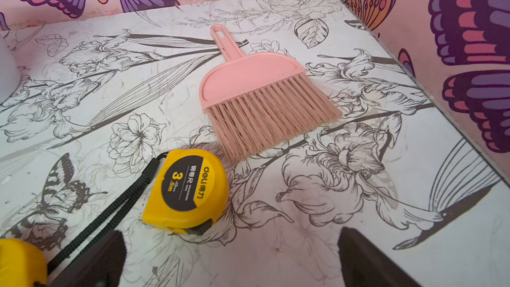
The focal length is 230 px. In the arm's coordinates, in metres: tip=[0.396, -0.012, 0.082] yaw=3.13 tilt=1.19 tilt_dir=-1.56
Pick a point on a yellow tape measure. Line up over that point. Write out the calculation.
Yellow tape measure: pixel (189, 195)
Going straight down, the gripper lands at: (238, 275)
Gap right in the picture ~ -0.032 m
Gap up in the picture ~ 0.039 m
Picture right, in the arm's axes = (cos(yaw), sin(yaw)) = (cos(3.13), sin(3.13)) = (-1.000, 0.012)
Picture up, in the arm's axes = (-sin(yaw), cos(yaw)) = (-0.012, -1.000)
Move = gap right * picture right + gap up * picture up = -0.032 * (-1.000, 0.012) + 0.039 * (-0.012, -1.000) = (0.032, -0.039) m
Target = tip + move = (0.396, -0.012) + (0.032, -0.039) = (0.428, -0.051) m
Length of the move = sqrt(0.032**2 + (-0.039)**2) = 0.050 m
Lined up already (within 0.02 m)? 0.050 >= 0.02, so no
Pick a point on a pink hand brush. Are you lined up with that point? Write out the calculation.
Pink hand brush: pixel (263, 104)
Going straight down, the gripper lands at: (238, 275)
Gap right in the picture ~ 0.026 m
Gap up in the picture ~ 0.130 m
Picture right, in the arm's axes = (cos(yaw), sin(yaw)) = (cos(3.13), sin(3.13)) = (-1.000, 0.012)
Picture up, in the arm's axes = (-sin(yaw), cos(yaw)) = (-0.012, -1.000)
Move = gap right * picture right + gap up * picture up = 0.026 * (-1.000, 0.012) + 0.130 * (-0.012, -1.000) = (-0.028, -0.130) m
Target = tip + move = (0.396, -0.012) + (-0.028, -0.130) = (0.368, -0.142) m
Length of the move = sqrt((-0.028)**2 + (-0.130)**2) = 0.133 m
Lined up (within 0.02 m)? 0.133 >= 0.02, so no
